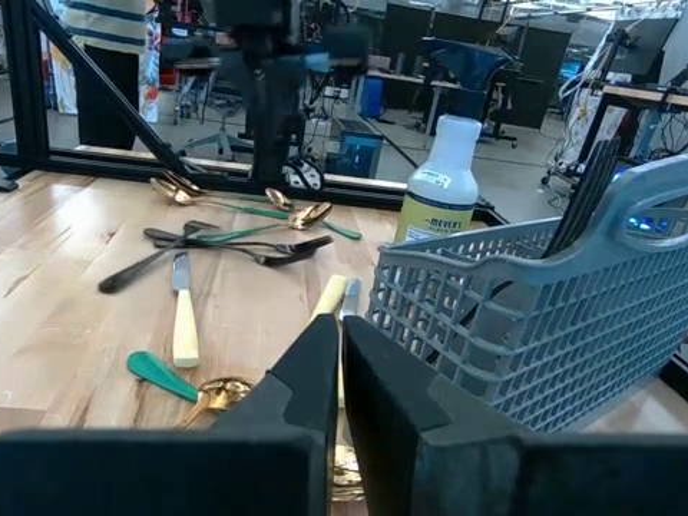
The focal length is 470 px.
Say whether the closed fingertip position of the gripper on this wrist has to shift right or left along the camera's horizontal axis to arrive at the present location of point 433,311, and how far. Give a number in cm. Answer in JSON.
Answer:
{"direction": "right", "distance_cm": 4.1}

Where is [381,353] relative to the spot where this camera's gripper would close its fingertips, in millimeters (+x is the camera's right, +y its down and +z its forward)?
(7, -1, -25)

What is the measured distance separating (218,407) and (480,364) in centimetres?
17.1

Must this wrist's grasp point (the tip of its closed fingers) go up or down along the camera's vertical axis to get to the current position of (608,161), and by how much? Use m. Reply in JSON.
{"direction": "up", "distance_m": 0.054}

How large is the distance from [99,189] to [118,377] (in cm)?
41.4

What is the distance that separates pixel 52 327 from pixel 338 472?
25.0cm

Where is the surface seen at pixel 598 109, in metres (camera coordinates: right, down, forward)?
(1.896, -1.114, 3.668)

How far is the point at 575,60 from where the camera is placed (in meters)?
4.73

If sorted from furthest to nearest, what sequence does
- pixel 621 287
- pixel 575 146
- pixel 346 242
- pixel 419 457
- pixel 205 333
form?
pixel 575 146 → pixel 346 242 → pixel 205 333 → pixel 621 287 → pixel 419 457

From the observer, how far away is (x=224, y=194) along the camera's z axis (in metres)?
0.71

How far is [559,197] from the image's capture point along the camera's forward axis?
3.94 m

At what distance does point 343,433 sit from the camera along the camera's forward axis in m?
0.31

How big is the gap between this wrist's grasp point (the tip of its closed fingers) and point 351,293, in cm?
37.0

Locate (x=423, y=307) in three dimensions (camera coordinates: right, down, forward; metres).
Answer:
(0.037, 0.023, 0.227)

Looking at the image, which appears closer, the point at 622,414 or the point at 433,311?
the point at 433,311

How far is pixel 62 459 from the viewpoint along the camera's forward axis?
1.25 inches

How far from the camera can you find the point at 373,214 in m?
0.73

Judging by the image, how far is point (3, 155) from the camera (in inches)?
25.71

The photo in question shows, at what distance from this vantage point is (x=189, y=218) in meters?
0.60

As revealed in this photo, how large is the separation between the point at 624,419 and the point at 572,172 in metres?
3.93

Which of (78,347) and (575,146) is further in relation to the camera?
(575,146)

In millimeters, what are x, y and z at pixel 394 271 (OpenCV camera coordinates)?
(25, 7, 240)

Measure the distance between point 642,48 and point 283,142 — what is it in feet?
13.12

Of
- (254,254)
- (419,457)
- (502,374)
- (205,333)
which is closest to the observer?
(419,457)

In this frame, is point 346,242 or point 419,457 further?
point 346,242

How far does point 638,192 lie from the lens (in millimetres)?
198

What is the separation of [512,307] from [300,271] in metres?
0.33
